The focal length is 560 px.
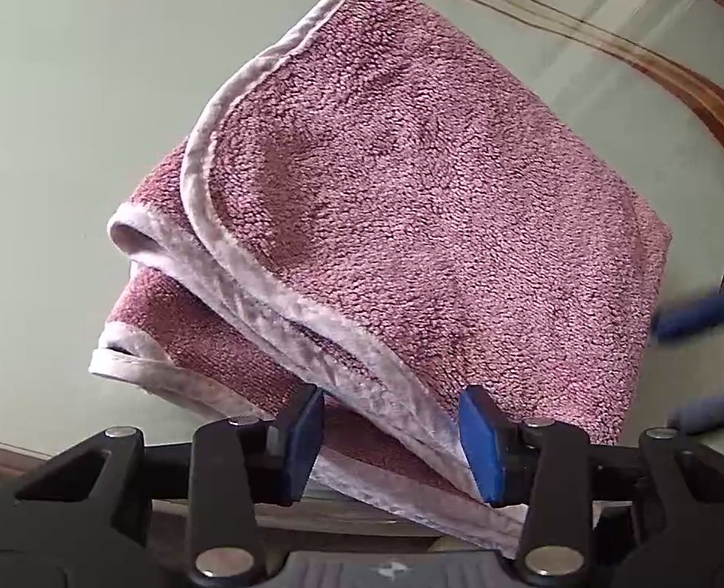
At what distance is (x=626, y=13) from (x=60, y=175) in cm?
58.0

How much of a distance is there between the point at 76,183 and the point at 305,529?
0.170 m

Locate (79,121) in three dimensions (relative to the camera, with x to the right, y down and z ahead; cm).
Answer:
(-13.2, -7.9, 23.3)

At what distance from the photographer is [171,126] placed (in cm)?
25.0

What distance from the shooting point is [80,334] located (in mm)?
197

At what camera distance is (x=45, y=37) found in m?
0.245

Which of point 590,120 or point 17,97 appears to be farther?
point 590,120

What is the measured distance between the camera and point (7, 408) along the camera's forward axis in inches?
6.88

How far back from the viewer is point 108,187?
225mm

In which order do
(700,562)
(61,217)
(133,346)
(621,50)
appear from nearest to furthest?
(700,562)
(133,346)
(61,217)
(621,50)

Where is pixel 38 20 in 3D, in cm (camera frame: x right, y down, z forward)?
(-18.0, -14.6, 24.8)

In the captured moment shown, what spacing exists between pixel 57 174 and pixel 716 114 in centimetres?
60.0

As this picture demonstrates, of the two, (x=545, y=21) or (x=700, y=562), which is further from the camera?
(x=545, y=21)

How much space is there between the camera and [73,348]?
7.62 inches

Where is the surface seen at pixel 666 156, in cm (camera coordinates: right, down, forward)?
(24.9, -11.2, 41.0)

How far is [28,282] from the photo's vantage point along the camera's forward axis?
0.196 m

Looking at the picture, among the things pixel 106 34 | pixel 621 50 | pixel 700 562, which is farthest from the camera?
pixel 621 50

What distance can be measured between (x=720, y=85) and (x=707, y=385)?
447 mm

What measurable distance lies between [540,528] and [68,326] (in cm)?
18.7

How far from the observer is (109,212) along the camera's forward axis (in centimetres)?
22.1

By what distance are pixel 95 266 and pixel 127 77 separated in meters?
0.106

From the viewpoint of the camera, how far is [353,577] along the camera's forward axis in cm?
6.1

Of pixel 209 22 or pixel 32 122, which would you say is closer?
pixel 32 122
